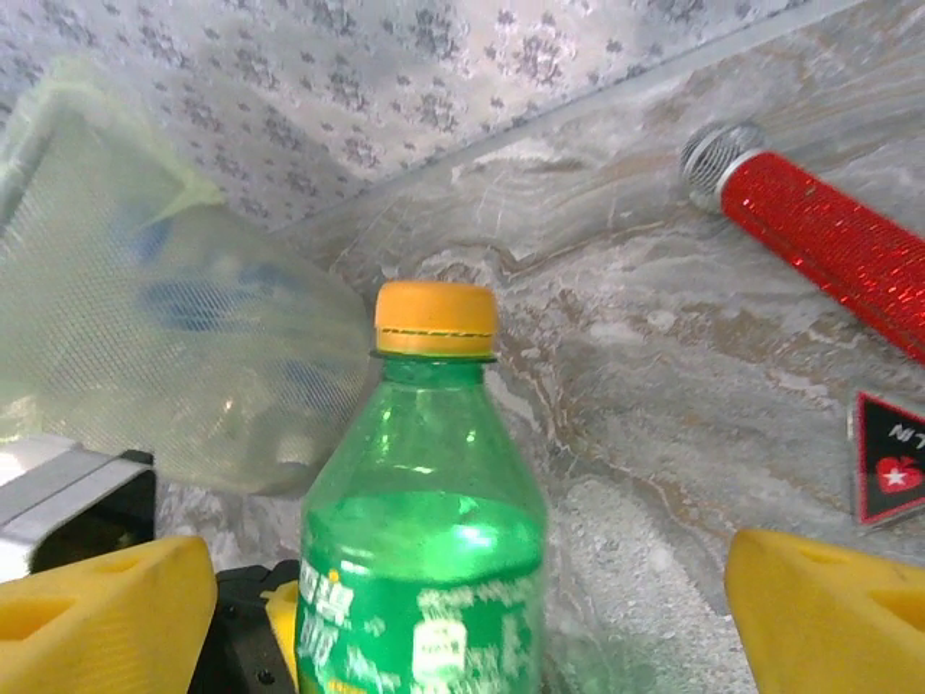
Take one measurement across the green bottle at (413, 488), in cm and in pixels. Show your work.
Actual size ~ 5.4 cm
Edge pixels: (314, 486), (539, 492)
Apparent size = sqrt((539 - 314)**2 + (492 - 486)**2) = 225 px
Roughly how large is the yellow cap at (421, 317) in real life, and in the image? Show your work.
Actual size ~ 3.0 cm
Edge pixels: (376, 315), (497, 322)
Apparent size = sqrt((497 - 376)**2 + (322 - 315)**2) = 121 px
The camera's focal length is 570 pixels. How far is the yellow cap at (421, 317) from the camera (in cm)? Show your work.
Distance from the camera = focal length * actual size / apparent size = 570 * 3.0 / 121 = 14.1 cm
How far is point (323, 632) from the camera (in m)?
0.13
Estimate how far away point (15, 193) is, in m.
0.29
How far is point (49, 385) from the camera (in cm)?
31.6
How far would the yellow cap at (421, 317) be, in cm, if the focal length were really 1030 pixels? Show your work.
Distance from the camera = focal length * actual size / apparent size = 1030 * 3.0 / 121 = 25.5 cm
